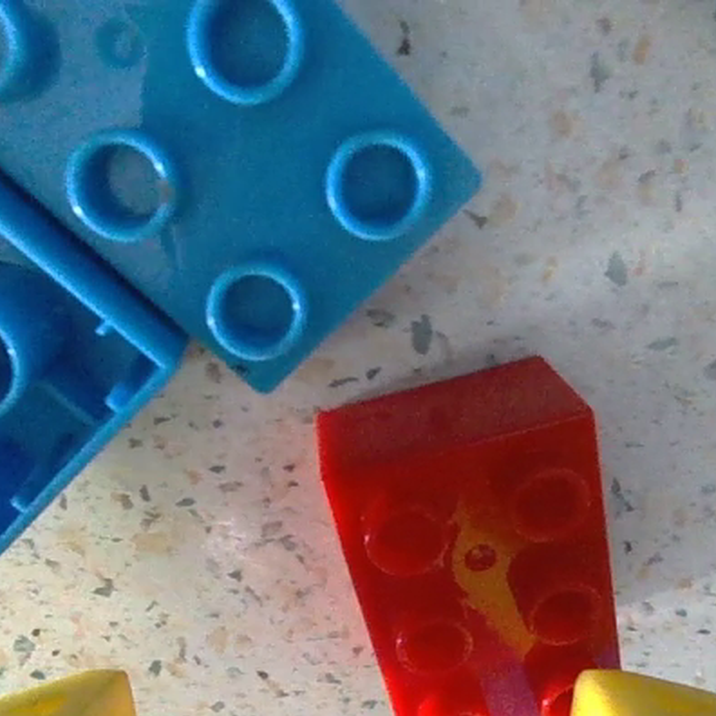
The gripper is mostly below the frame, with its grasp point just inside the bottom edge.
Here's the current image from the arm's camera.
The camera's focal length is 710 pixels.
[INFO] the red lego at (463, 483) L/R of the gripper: right
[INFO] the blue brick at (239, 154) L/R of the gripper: left
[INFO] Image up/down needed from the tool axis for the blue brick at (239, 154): up
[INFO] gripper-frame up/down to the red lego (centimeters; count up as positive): 3
